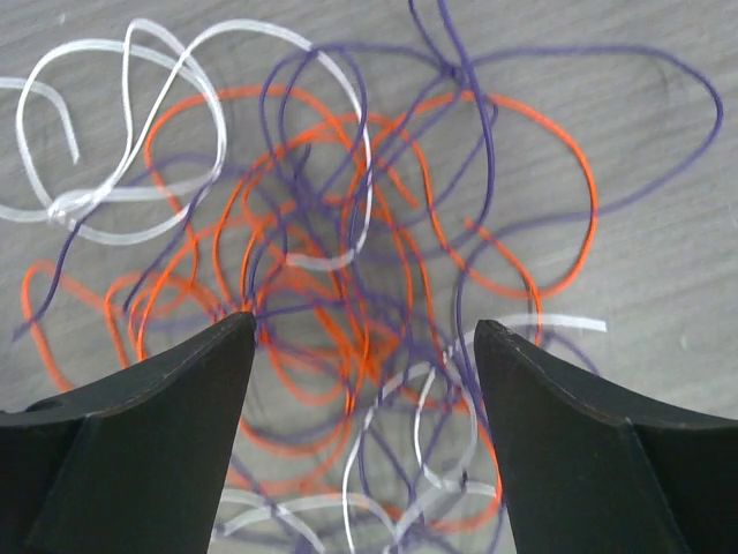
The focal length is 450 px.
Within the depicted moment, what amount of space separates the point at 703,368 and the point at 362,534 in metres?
0.174

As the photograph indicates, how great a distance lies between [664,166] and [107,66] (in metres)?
0.257

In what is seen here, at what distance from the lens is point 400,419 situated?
8.29 inches

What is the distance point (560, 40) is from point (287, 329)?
0.177 meters

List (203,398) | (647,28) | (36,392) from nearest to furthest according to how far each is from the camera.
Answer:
(203,398), (647,28), (36,392)

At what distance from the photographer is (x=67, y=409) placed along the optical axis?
7.0cm

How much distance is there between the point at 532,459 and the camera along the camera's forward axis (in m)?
0.098

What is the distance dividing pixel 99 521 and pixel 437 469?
0.551 feet

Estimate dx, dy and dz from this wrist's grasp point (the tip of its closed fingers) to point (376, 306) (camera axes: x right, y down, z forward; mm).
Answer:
(5, -4, 58)

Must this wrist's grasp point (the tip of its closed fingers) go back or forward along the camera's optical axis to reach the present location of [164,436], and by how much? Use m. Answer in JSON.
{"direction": "back", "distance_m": 0.063}

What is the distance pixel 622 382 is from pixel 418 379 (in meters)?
0.092

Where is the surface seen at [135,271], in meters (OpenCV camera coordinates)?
(-0.113, -0.002, 0.215)

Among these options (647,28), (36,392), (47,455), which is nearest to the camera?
(47,455)

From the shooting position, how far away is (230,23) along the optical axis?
8.03 inches

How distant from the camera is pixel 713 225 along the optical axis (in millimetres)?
195

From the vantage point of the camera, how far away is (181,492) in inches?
3.73

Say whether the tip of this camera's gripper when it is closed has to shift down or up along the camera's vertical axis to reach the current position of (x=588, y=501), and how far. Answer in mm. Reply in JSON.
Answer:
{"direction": "down", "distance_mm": 19}

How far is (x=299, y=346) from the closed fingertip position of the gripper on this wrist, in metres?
0.071

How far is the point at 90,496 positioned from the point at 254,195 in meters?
0.160

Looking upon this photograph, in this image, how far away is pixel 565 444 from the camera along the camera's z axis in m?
0.082

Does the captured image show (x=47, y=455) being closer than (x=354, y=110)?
Yes

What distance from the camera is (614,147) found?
0.641ft

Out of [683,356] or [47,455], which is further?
[683,356]

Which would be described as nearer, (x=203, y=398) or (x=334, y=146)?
(x=203, y=398)

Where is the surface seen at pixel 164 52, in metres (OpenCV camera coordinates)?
(-0.096, -0.104, 0.207)

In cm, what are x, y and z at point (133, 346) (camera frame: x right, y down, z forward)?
(-11.6, 3.4, 21.8)

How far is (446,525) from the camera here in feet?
0.696
